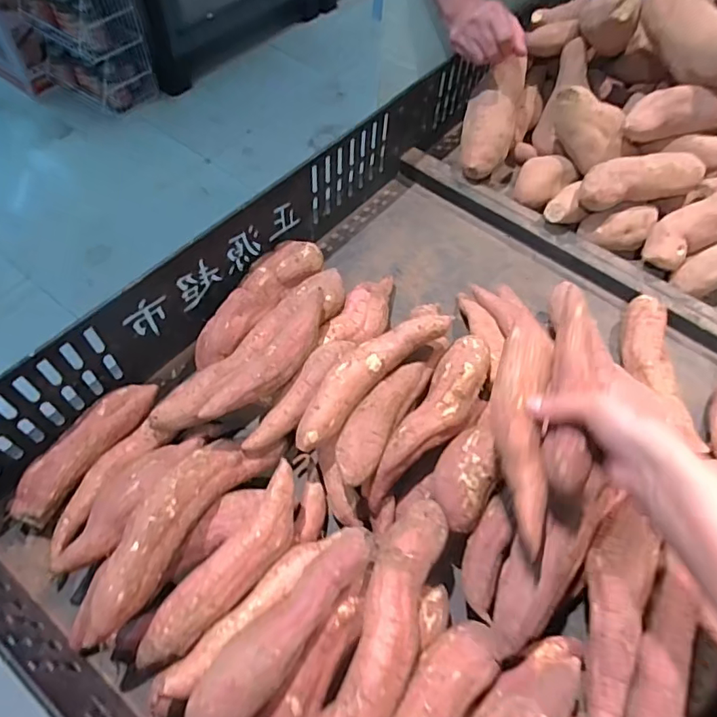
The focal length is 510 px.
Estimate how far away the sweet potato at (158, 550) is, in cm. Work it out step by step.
Edges: (278, 444), (90, 647)
Actual span ≈ 26.3 cm
Span in pixels = √((278 − 90)² + (647 − 444)²) = 277 px
Distance = focal length × actual span / span in pixels = 510 × 26.3 / 277 = 48.4 cm
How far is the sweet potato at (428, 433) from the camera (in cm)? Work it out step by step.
Edges: (483, 342), (373, 513)
Actual span ≈ 21.7 cm
Span in pixels = √((483 − 373)² + (513 − 342)²) = 203 px
Distance = focal length × actual span / span in pixels = 510 × 21.7 / 203 = 54.5 cm
